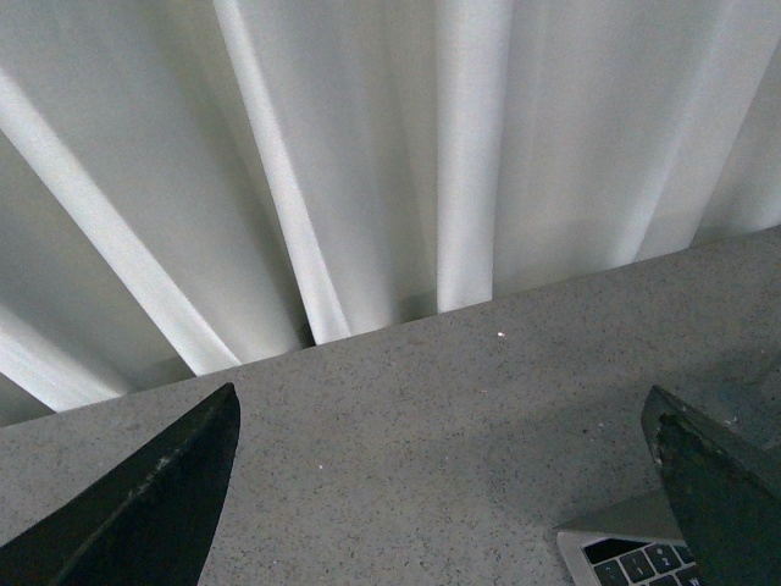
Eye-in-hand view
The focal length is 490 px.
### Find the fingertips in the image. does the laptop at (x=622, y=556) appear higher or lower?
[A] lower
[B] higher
A

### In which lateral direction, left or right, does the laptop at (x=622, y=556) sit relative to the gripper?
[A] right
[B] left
A

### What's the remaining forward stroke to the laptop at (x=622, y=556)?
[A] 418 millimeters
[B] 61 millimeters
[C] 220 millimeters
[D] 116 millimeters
D

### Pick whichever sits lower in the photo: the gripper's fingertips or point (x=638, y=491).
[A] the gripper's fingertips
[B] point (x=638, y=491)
B

